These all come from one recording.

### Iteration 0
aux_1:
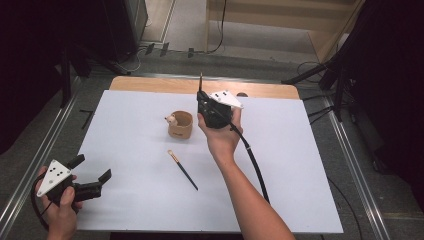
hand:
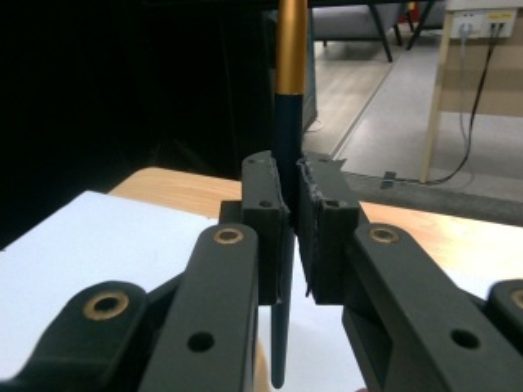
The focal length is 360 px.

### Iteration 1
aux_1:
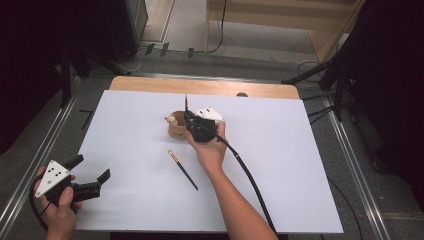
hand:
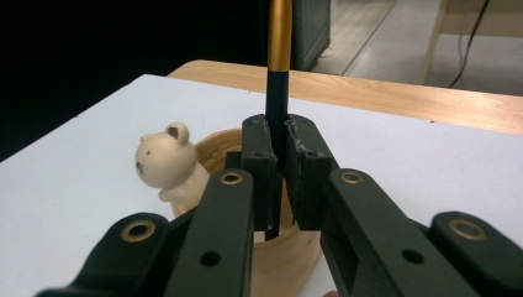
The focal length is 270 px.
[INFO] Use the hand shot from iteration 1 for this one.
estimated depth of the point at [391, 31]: 205.2cm.
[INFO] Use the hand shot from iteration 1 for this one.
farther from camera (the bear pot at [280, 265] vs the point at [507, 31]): The point at [507, 31].
